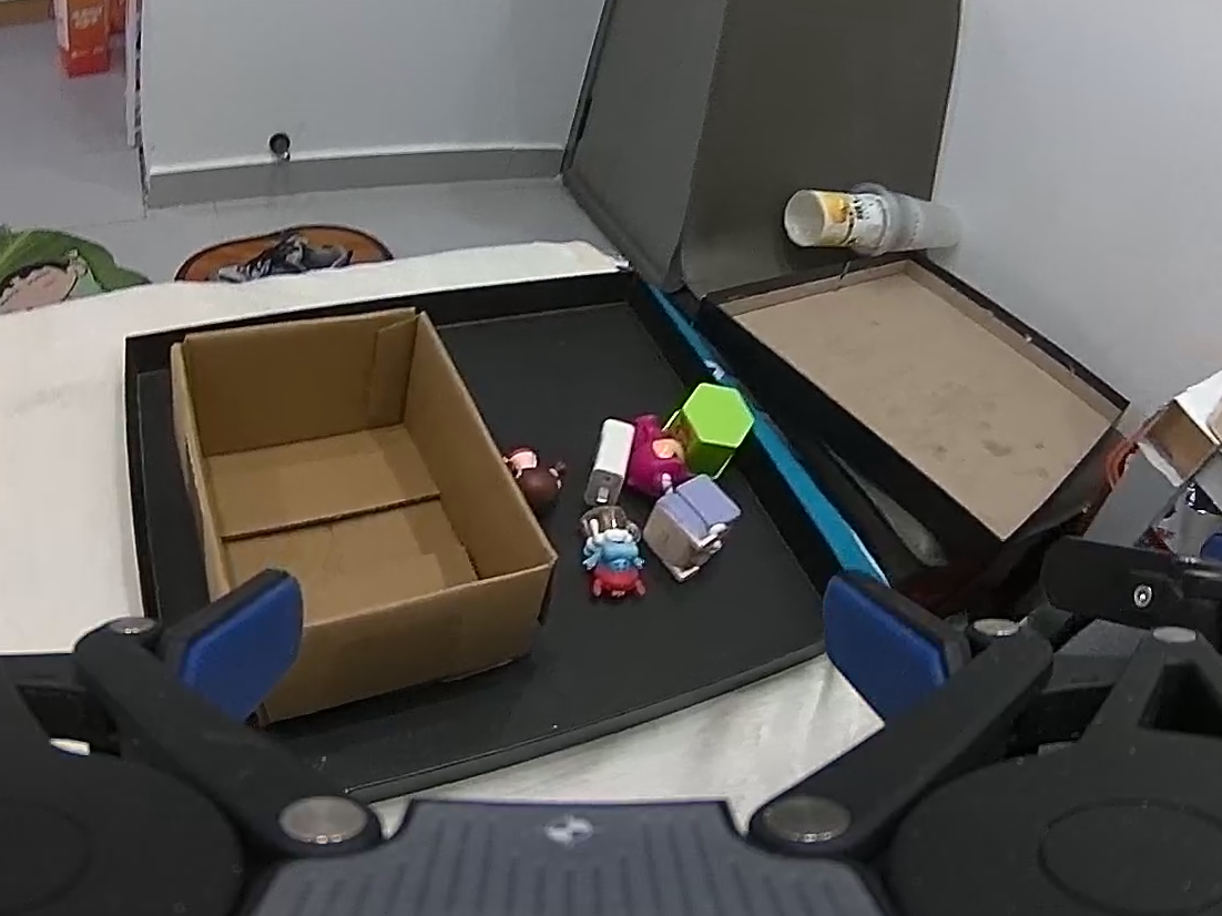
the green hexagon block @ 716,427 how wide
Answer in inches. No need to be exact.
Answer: That'd be about 2 inches.
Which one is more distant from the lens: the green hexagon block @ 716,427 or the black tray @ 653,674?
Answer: The green hexagon block, it's more distant.
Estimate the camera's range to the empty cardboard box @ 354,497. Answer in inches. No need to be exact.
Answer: Around 20 inches.
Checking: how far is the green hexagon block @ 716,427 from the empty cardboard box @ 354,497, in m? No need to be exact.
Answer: About 0.25 metres.
